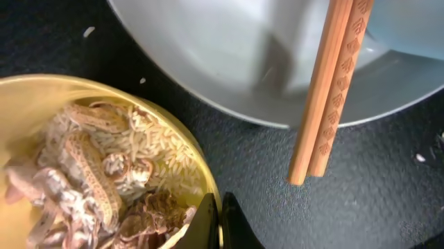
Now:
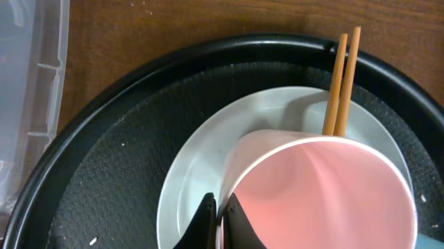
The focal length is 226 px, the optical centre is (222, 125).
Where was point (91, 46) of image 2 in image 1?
out of view
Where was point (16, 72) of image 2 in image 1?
out of view
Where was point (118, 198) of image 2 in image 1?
out of view
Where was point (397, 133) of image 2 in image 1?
out of view
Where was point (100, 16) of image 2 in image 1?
out of view
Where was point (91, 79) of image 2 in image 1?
out of view
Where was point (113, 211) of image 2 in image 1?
out of view
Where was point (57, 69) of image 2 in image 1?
out of view
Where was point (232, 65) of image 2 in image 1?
out of view
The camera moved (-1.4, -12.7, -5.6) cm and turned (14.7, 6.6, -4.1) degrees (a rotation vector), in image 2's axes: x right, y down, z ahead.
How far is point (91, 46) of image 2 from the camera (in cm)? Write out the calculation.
Match in image 1: out of view, so can't triangulate
Depth ≈ 16.4 cm
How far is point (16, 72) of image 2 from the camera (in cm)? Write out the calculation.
Match in image 1: out of view, so can't triangulate
Depth ≈ 15.4 cm
